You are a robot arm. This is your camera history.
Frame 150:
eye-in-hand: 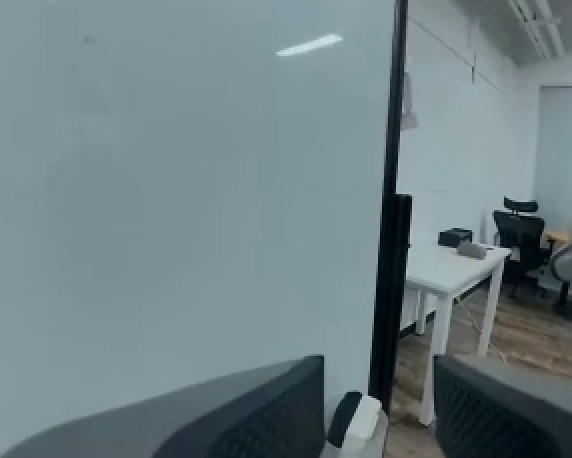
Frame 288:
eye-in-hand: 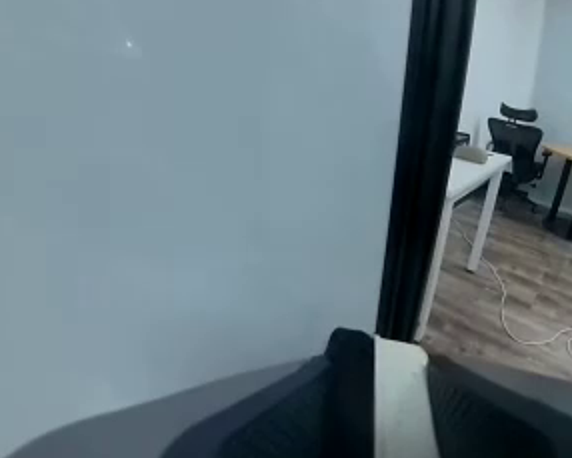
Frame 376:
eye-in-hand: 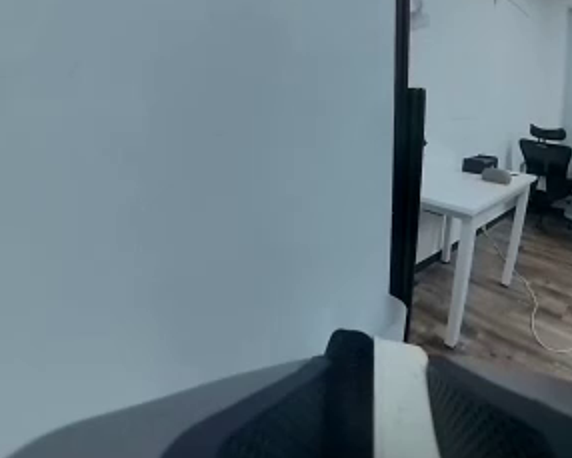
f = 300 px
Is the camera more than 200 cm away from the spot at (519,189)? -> No
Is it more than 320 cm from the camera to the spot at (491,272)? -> No
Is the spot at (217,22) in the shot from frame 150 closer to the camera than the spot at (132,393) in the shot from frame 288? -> No
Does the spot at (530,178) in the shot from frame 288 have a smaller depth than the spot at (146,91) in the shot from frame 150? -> No
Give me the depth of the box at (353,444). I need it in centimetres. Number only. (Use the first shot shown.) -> 24.2
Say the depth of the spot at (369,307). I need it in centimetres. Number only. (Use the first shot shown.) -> 32.0
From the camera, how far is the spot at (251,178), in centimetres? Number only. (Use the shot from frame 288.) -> 8.6
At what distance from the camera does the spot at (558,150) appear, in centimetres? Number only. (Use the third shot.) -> 187.3
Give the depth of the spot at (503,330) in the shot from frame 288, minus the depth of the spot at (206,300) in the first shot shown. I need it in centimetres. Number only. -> 101.9
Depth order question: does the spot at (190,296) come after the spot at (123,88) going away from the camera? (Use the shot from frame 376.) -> Yes
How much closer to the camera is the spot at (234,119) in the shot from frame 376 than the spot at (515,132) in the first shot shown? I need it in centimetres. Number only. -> 240.1
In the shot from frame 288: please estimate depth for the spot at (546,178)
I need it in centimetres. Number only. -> 226.4
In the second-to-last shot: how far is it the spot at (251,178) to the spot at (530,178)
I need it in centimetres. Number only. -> 313.5
